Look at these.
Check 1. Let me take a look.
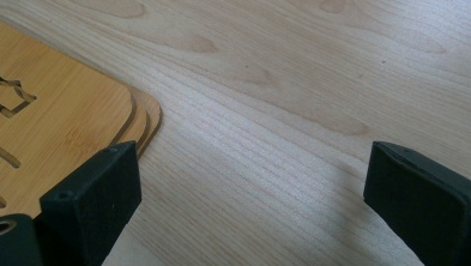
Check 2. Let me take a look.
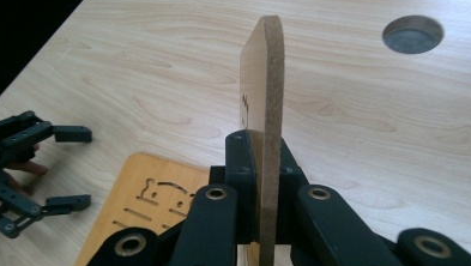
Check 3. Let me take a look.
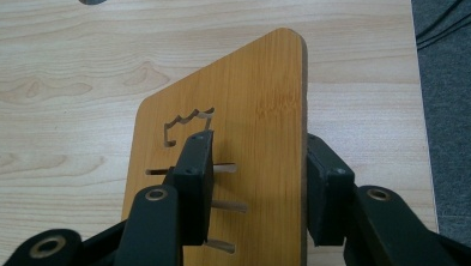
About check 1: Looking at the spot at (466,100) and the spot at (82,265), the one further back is the spot at (466,100).
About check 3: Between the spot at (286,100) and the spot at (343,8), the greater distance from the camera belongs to the spot at (343,8).
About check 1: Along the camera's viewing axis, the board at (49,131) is 4.6 in out.
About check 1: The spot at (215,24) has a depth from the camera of 5.6 in.
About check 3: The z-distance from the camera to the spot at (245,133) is 3.7 in.
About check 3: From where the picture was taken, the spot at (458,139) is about 29.4 in away.
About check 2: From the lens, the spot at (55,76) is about 16.4 in away.
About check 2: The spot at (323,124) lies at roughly 9.4 in from the camera.
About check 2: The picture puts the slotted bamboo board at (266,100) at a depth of 2.5 in.
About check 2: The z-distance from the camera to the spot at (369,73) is 9.8 in.
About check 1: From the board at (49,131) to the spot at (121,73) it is 1.7 in.
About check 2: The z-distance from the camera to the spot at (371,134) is 8.8 in.
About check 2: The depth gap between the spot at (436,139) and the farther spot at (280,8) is 4.6 in.
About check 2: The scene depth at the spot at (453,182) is 7.5 in.
